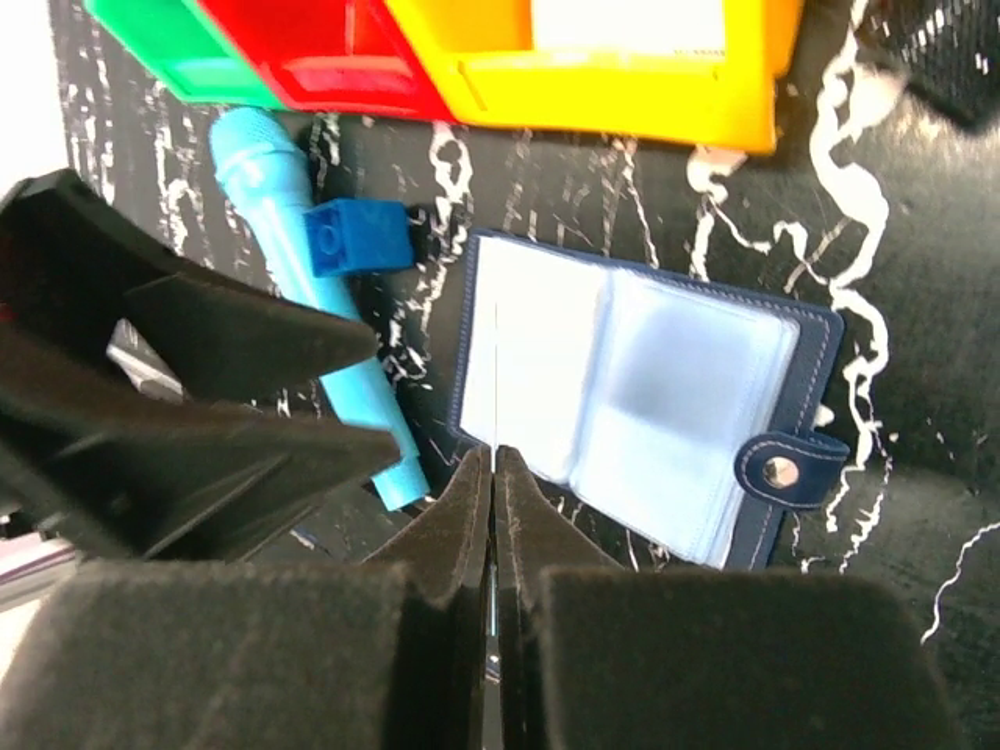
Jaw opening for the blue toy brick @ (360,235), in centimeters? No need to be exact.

It's about 3 centimeters across.

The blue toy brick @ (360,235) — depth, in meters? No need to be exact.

0.28 meters or so.

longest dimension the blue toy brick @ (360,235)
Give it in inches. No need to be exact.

2 inches or so.

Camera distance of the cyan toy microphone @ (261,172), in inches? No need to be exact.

About 13 inches.

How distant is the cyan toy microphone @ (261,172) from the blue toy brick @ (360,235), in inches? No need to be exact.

Close to 3 inches.

